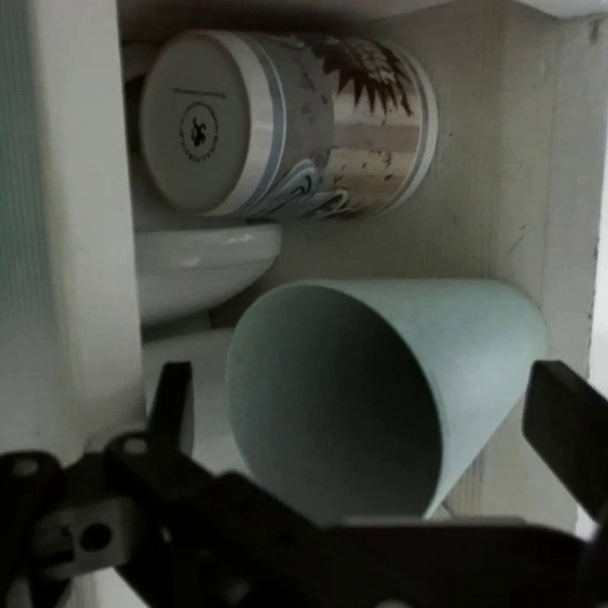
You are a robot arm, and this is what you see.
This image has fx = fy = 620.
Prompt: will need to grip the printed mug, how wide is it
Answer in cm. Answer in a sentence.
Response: The real width of the printed mug is roughly 7.4 cm.

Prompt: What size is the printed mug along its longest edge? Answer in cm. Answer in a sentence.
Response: Taking its longest dimension, the printed mug measures about 13.5 cm.

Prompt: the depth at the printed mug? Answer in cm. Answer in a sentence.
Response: The printed mug has a depth from the camera of 23.1 cm.

